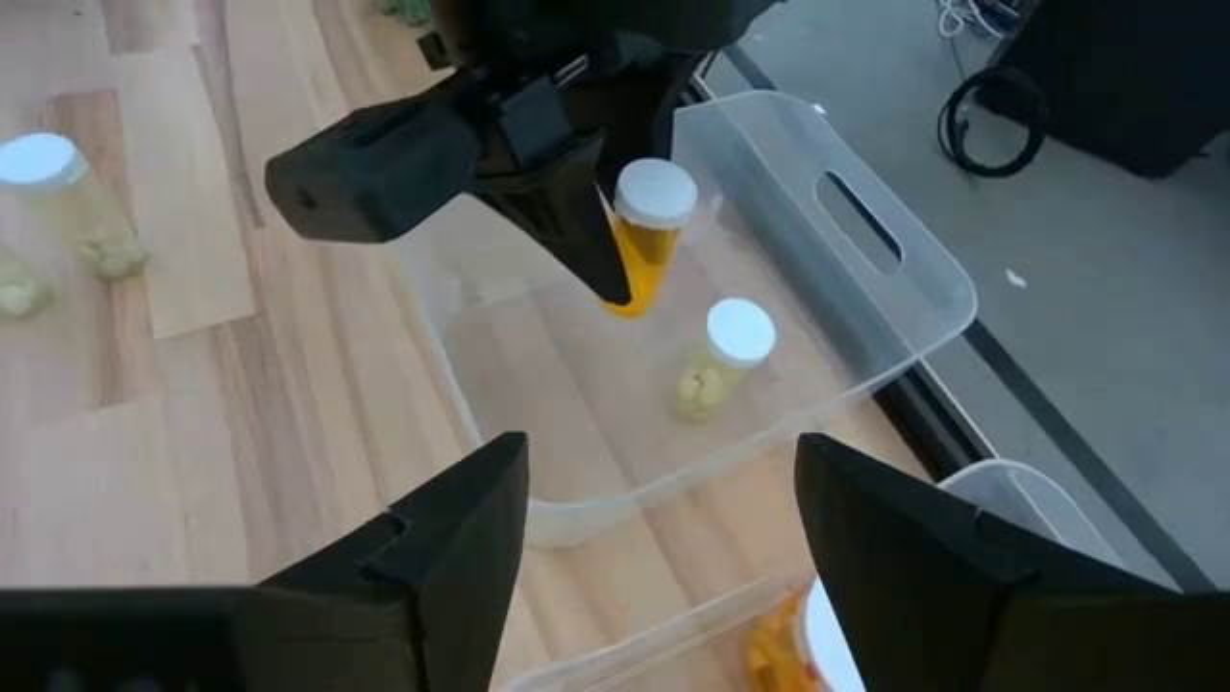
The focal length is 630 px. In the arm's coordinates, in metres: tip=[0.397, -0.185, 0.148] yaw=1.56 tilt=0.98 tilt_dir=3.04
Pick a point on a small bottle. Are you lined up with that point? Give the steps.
Small bottle: pixel (45, 166)
Going straight down, the gripper lands at: (590, 628)
Error right in the picture: about -0.215 m
Error up in the picture: about 0.142 m
Picture right, in the arm's axes = (cos(yaw), sin(yaw)) = (cos(1.56), sin(1.56)) = (0.011, 1.000)
Picture up, in the arm's axes = (-sin(yaw), cos(yaw)) = (-1.000, 0.011)
Move = error right * picture right + error up * picture up = -0.215 * (0.011, 1.000) + 0.142 * (-1.000, 0.011) = (-0.144, -0.213) m
Target = tip + move = (0.397, -0.185) + (-0.144, -0.213) = (0.253, -0.398) m
Length of the move = sqrt((-0.144)^2 + (-0.213)^2) = 0.257 m
Lined up (within 0.02 m)? 0.257 >= 0.02, so no
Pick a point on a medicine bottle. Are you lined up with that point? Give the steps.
Medicine bottle: pixel (656, 189)
Going straight down, the gripper lands at: (590, 628)
Error right in the picture: about 0.009 m
Error up in the picture: about 0.116 m
Picture right, in the arm's axes = (cos(yaw), sin(yaw)) = (cos(1.56), sin(1.56)) = (0.011, 1.000)
Picture up, in the arm's axes = (-sin(yaw), cos(yaw)) = (-1.000, 0.011)
Move = error right * picture right + error up * picture up = 0.009 * (0.011, 1.000) + 0.116 * (-1.000, 0.011) = (-0.116, 0.010) m
Target = tip + move = (0.397, -0.185) + (-0.116, 0.010) = (0.281, -0.175) m
Length of the move = sqrt((-0.116)^2 + 0.010^2) = 0.116 m
Lined up (within 0.02 m)? 0.116 >= 0.02, so no
